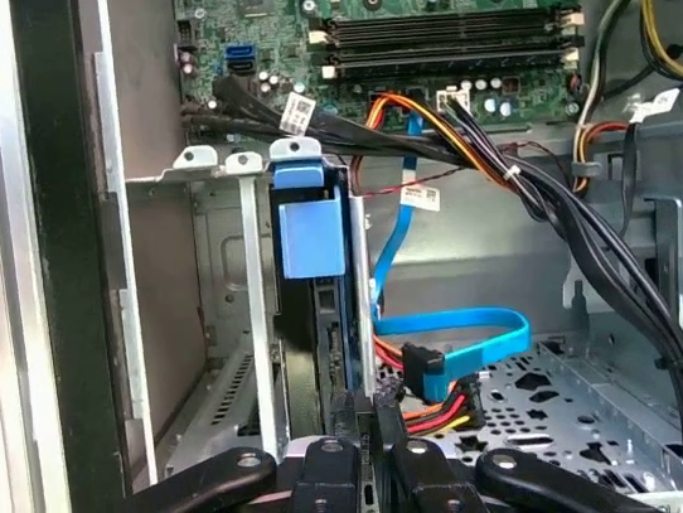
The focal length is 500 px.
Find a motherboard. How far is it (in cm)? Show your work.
Location: (337, 8)
Opposite edges: (177, 18), (581, 18)
Size in the image = 581 − 177 = 404 px
Real size ≈ 23.7 cm
Distance from the camera = focal length × real size ÷ size in the image = 500 × 23.7 ÷ 404 = 29.3 cm
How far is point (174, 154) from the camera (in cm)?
28.4
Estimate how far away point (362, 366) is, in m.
0.186
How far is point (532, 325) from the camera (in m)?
0.335
